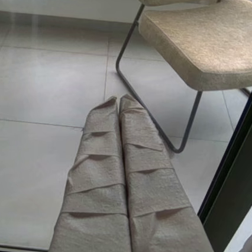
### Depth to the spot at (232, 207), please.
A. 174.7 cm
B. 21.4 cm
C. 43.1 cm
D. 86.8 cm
D

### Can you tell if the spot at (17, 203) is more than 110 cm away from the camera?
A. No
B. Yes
B

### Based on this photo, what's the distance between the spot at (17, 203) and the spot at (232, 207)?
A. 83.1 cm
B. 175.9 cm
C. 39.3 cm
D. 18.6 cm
A

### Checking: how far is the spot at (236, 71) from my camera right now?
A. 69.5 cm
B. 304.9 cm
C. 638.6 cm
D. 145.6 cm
D

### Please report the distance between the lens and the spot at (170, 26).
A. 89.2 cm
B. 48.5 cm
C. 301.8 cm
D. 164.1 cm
D

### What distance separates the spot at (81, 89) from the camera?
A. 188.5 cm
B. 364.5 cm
A

